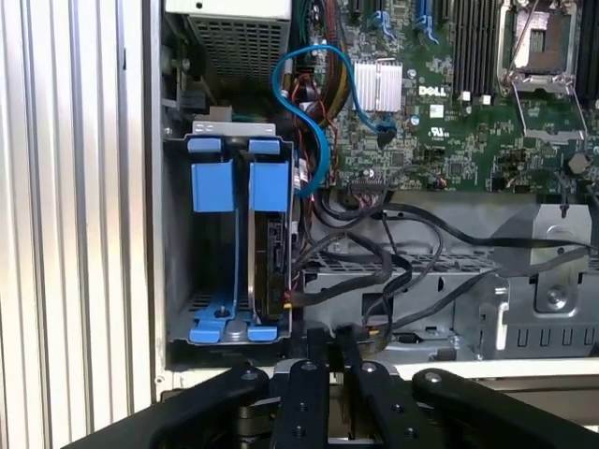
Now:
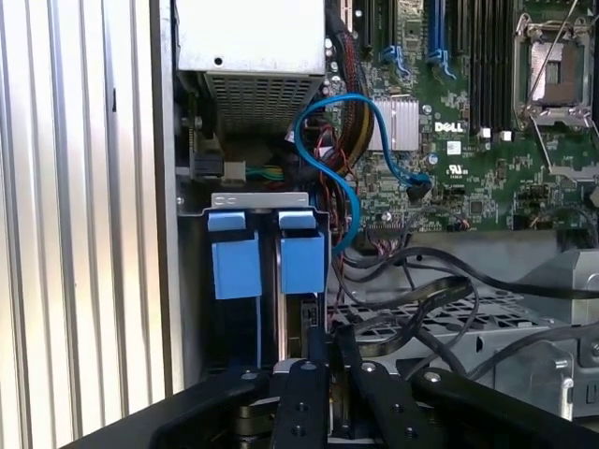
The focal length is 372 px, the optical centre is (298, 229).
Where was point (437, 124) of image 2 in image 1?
[421, 88]
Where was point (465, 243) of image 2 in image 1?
[447, 204]
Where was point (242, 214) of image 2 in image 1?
[219, 140]
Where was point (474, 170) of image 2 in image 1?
[456, 133]
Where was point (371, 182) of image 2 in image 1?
[355, 141]
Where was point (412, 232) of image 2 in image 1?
[393, 189]
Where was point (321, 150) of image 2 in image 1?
[304, 104]
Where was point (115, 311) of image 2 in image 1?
[121, 248]
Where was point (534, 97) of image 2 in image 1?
[518, 65]
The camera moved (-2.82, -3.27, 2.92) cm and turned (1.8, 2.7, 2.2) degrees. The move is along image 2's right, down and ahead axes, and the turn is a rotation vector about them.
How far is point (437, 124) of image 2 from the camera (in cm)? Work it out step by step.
Same point in image 1: (421, 88)
Lens distortion: small
Without the rotation = (421, 88) rotated by (-1.8, -2.7, -2.2) degrees = (395, 99)
Disparity in x = 395 - 437 = -42 px
Pixels from centre = 395 - 298 = 97 px
Depth = (focal length * move right - pixels from centre * move ahead) / disparity = (372 * (-2.82) - 97 * 2.92) / (-42) = (-1049.04 - 283.24) / (-42) = -1332.28 / (-42) = 31.7 cm
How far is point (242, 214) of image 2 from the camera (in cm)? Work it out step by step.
Same point in image 1: (219, 140)
Lens distortion: small
Without the rotation = (219, 140) rotated by (-1.8, -2.7, -2.2) degrees = (198, 155)
Disparity in y = 155 - 214 = -59 px
Pixels from centre = 155 - 229 = -74 px
Depth = (focal length * move down - pixels from centre * move ahead) / disparity = (372 * (-3.27) - (-74) * 2.92) / (-59) = (-1216.44 - (-216.08)) / (-59) = -1000.36 / (-59) = 17.0 cm
